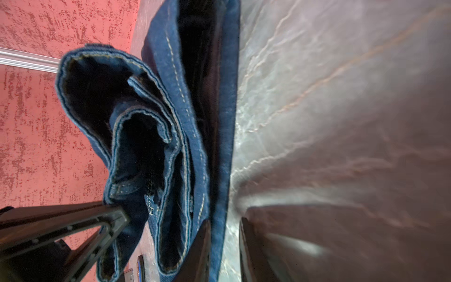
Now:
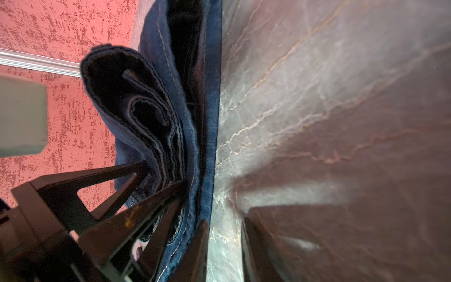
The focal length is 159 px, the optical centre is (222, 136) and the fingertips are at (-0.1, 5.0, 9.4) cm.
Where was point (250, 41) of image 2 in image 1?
[276, 54]
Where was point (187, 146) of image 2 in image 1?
[194, 167]
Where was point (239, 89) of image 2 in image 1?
[262, 110]
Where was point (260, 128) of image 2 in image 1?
[290, 160]
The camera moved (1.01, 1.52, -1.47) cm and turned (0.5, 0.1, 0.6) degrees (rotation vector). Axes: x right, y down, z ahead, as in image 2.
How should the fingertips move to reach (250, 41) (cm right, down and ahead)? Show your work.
Same point in image 1: (276, 54)
Lens distortion: small
Corrected for the turn = (276, 54) rotated by (-0.5, -0.1, -0.6) degrees = (275, 55)
Shift in x = 275 - 250 = 25 px
Pixels from centre = 275 - 222 = 53 px
Depth = (focal length × move right - pixels from centre × move ahead) / shift = (159 × 1.01 - 53 × (-1.47)) / 25 = (160.59 - (-77.91)) / 25 = 238.5 / 25 = 9.5 cm
Right of the camera ≈ 1.7 cm
Down from the camera ≈ -5.4 cm
Offset = (right, down, depth) - fingertips = (1.7, -5.4, 9.5) - (-0.1, 5.0, 9.4) = (1.8, -10.4, 0.1) cm
Is that point where the fingertips would close? no
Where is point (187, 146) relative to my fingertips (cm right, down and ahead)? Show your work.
Same point in image 1: (194, 167)
Lens distortion: small
Corrected for the turn = (194, 167) rotated by (-0.5, -0.1, -0.6) degrees = (194, 169)
Shift in y = 169 - 146 = 23 px
Pixels from centre = 169 - 136 = 33 px
Depth = (focal length × move down - pixels from centre × move ahead) / shift = (159 × 1.52 - 33 × (-1.47)) / 23 = (241.68 - (-48.51)) / 23 = 290.19 / 23 = 12.6 cm
Right of the camera = (x - centre x) × depth / focal length = (187 - 222) × 12.6 / 159 = -2.8 cm
Down from the camera = (y - centre y) × depth / focal length = (146 - 136) × 12.6 / 159 = 0.8 cm
Offset = (right, down, depth) - fingertips = (-2.8, 0.8, 12.6) - (-0.1, 5.0, 9.4) = (-2.7, -4.2, 3.2) cm
Is that point where the fingertips would close? no
